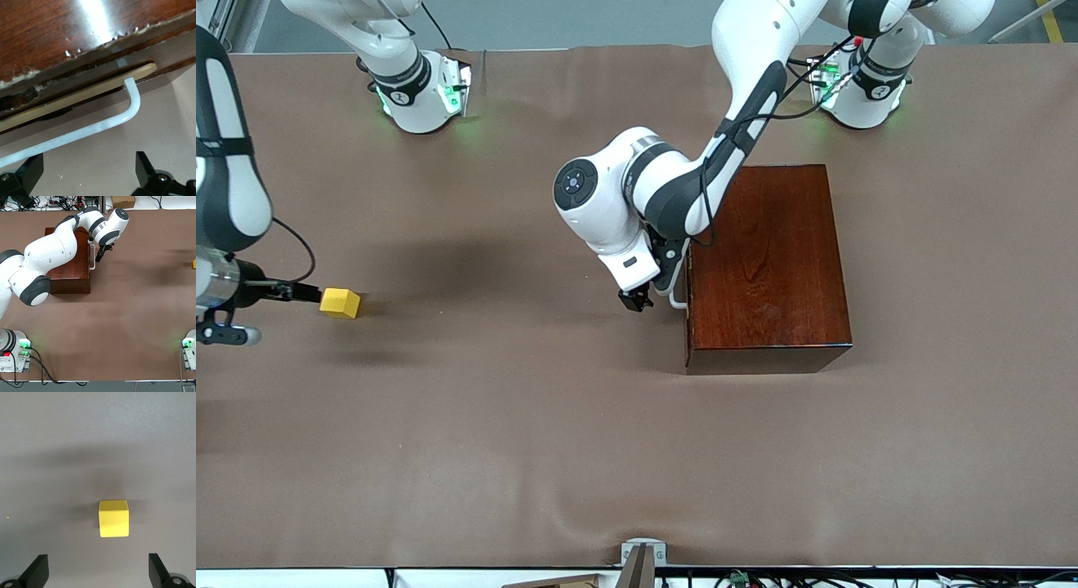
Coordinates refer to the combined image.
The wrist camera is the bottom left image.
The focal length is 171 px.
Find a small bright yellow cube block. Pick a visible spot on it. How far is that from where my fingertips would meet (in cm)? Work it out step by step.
Where the fingertips would meet: at (98, 556), depth ≈ 16.4 cm
Small bright yellow cube block: at (114, 519), depth ≈ 28.2 cm
Forward = object depth - fingertip depth = 28.2 - 16.4 = 11.8 cm
Right of the fingertips ≈ 1.8 cm
Down from the fingertips ≈ -1.9 cm
Straight-line distance = √(forward² + right² + down²) = √(11.8² + 1.8² + (-1.9)²) = 12.1 cm
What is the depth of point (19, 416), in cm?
27.4
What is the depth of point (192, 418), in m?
0.27
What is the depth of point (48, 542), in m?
0.35
